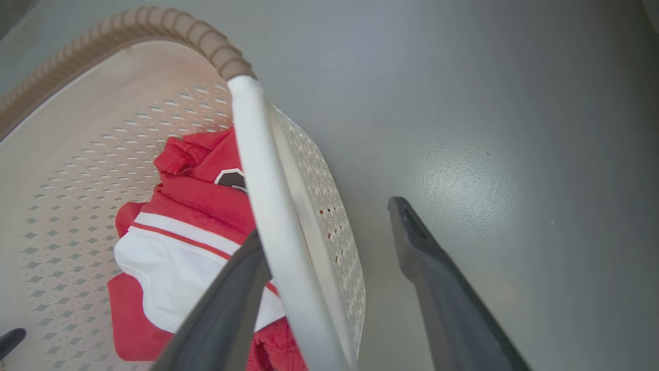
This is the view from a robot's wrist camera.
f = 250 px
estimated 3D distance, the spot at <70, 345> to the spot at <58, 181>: 13 centimeters
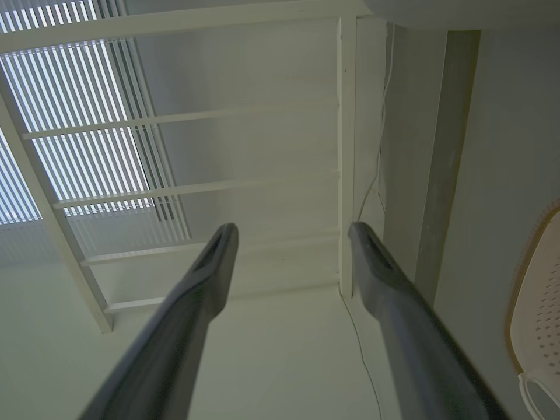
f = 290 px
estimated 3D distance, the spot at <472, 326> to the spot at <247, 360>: 66 centimeters
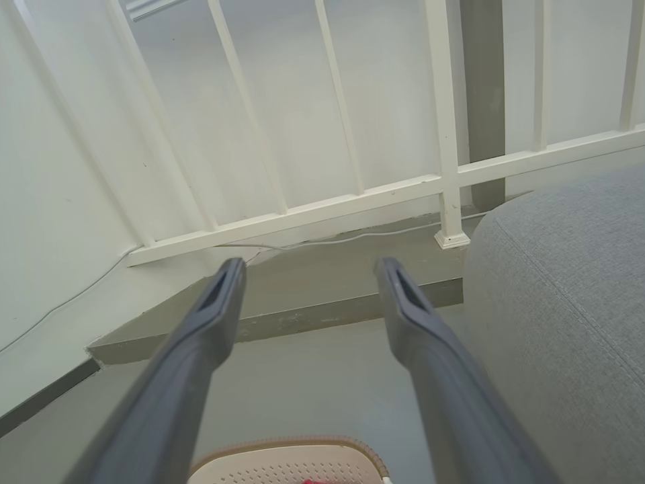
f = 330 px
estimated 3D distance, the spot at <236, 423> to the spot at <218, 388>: 11 centimeters
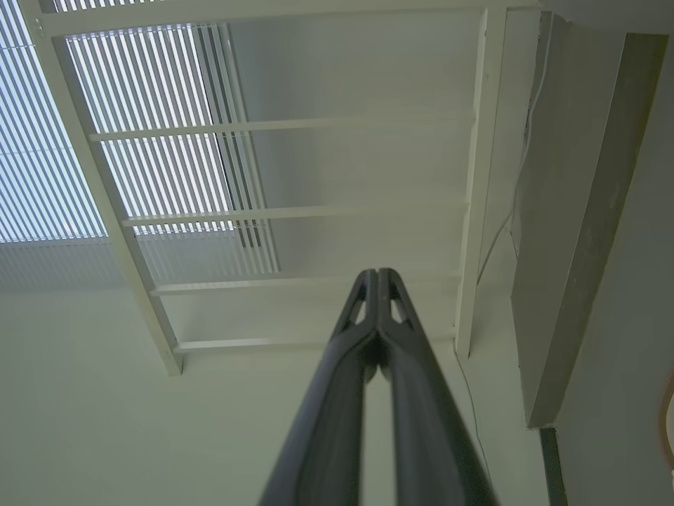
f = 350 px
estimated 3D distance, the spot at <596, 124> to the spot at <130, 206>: 105 centimeters
